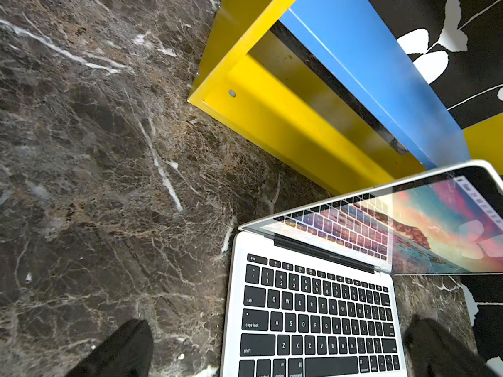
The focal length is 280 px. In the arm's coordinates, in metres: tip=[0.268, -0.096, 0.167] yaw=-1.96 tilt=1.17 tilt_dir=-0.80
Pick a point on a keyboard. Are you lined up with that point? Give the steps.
Keyboard: at (318, 321)
Where the gripper would land if it went straight down: (125, 341)
Error right in the picture ≈ 0.196 m
Error up in the picture ≈ 0.020 m
Picture right, in the arm's axes = (cos(yaw), sin(yaw)) = (cos(-1.96), sin(-1.96)) = (-0.379, -0.925)
Picture up, in the arm's axes = (-sin(yaw), cos(yaw)) = (0.925, -0.379)
Move = error right × picture right + error up × picture up = 0.196 × (-0.379, -0.925) + 0.020 × (0.925, -0.379) = (-0.056, -0.189) m
New position = tip + move = (0.268, -0.096) + (-0.056, -0.189) = (0.212, -0.285) m
Distance to move = √((-0.056)² + (-0.189)²) = 0.197 m
Lined up (within 0.02 m)? 0.197 ≥ 0.02, so no
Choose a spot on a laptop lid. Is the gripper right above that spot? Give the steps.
Laptop lid: at (442, 222)
Where the gripper would land if it went straight down: (125, 341)
Error right in the picture ≈ 0.145 m
Error up in the picture ≈ 0.069 m
Picture right, in the arm's axes = (cos(yaw), sin(yaw)) = (cos(-1.96), sin(-1.96)) = (-0.379, -0.925)
Picture up, in the arm's axes = (-sin(yaw), cos(yaw)) = (0.925, -0.379)
Move = error right × picture right + error up × picture up = 0.145 × (-0.379, -0.925) + 0.069 × (0.925, -0.379) = (0.009, -0.160) m
New position = tip + move = (0.268, -0.096) + (0.009, -0.160) = (0.277, -0.256) m
Distance to move = √(0.009² + (-0.160)²) = 0.160 m
Lined up (within 0.02 m)? 0.160 ≥ 0.02, so no
